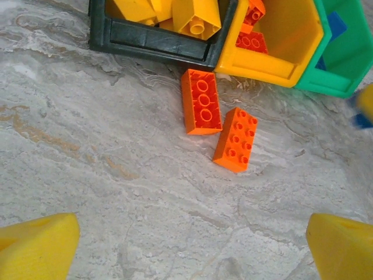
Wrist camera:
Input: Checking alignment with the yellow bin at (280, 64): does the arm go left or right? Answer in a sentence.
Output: Horizontally, the yellow bin at (280, 64) is offset from the gripper to the right.
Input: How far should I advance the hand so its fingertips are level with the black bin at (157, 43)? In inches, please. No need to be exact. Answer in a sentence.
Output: Only counting the approach direction, the black bin at (157, 43) is forward of the fingertip plane by 6 inches.
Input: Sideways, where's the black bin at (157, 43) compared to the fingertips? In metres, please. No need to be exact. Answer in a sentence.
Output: Lining my fingers up with the black bin at (157, 43) takes a sideways move of 0.03 metres to the left.
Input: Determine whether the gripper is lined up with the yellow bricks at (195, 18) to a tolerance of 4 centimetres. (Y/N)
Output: N.
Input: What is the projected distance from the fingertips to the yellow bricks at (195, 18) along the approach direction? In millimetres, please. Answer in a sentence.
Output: Depth-wise, along the approach, the yellow bricks at (195, 18) lies in front of the fingers by 162 millimetres.
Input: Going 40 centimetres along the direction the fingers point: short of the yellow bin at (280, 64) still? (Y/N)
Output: N.
